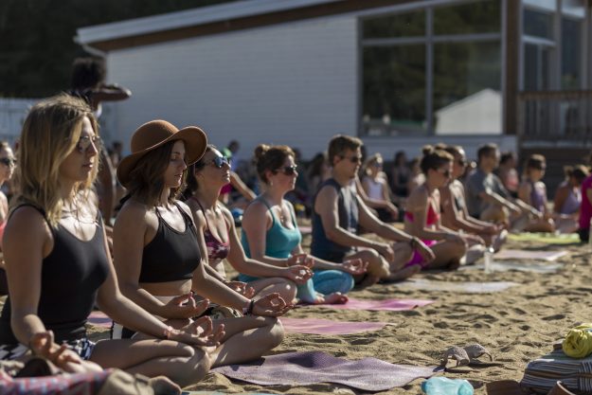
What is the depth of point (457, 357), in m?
5.473
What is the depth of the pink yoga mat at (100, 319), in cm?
694.1
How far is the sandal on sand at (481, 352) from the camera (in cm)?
557.0
